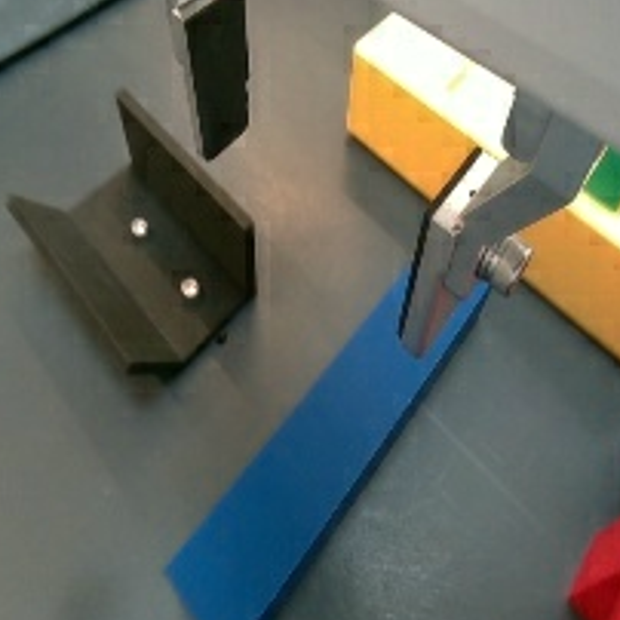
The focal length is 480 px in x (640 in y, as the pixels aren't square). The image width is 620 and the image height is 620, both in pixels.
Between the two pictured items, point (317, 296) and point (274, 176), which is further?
point (274, 176)

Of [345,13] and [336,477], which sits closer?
[336,477]

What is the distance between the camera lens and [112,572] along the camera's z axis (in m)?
0.217

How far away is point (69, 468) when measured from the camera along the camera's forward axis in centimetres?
23.7

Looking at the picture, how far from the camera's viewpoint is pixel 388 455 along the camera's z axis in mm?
250

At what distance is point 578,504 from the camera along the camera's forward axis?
9.62 inches

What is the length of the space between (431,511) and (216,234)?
161mm

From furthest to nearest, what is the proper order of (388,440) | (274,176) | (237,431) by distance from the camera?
(274,176), (237,431), (388,440)

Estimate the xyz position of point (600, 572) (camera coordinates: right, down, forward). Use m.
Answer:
(0.124, 0.084, 0.208)

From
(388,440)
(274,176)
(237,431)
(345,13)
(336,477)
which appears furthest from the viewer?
(345,13)

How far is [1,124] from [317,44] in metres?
0.251

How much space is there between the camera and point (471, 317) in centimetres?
25.9

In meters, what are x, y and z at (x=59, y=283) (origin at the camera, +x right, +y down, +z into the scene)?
(-0.154, -0.012, 0.286)

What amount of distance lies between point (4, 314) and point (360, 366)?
0.211 metres

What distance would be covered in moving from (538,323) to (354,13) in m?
0.260

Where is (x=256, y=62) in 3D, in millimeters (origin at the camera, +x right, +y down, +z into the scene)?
(-44, -150, 388)

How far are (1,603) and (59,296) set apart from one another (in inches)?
5.12

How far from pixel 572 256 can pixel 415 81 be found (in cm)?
11.9

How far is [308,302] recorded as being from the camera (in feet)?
0.948

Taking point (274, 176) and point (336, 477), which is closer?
point (336, 477)

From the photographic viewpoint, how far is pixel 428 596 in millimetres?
221

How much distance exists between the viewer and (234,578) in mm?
186

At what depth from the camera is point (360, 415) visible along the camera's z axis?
21.9cm
